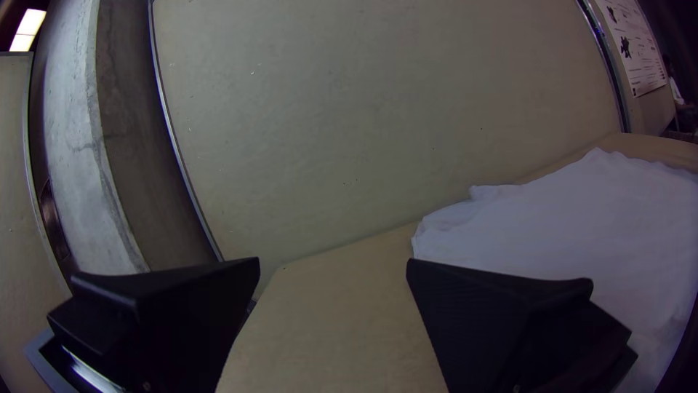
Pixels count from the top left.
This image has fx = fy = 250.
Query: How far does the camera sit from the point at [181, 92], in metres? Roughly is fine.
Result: It's 0.55 metres away.
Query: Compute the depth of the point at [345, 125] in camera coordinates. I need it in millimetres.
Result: Somewhere near 541 millimetres.
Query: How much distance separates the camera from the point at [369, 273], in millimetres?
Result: Close to 382 millimetres.
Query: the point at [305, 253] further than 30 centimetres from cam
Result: yes
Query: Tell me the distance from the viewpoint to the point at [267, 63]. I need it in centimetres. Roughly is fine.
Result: Maybe 52 centimetres.
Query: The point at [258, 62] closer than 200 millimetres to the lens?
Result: no
